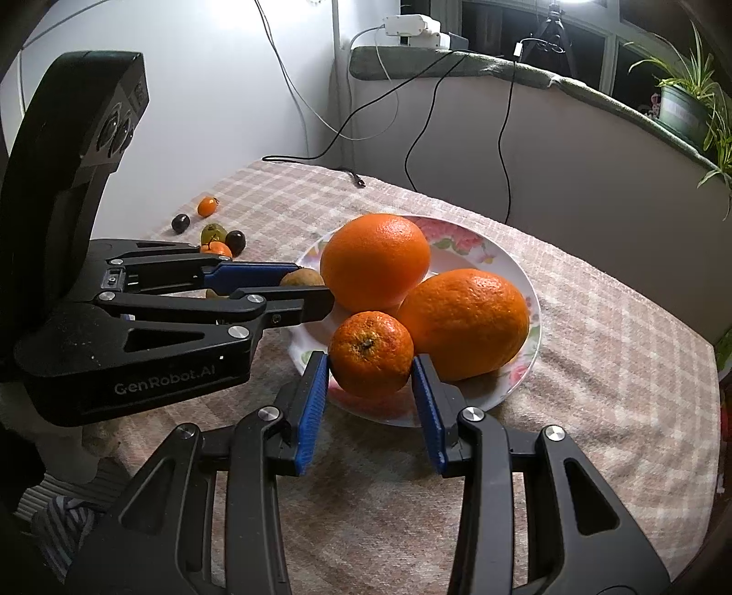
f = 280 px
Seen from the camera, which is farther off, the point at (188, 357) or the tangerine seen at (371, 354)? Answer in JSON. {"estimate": "tangerine seen at (371, 354)"}
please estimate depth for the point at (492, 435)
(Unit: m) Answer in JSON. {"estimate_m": 0.065}
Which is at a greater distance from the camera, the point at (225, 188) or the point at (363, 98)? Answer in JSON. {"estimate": "point at (363, 98)"}
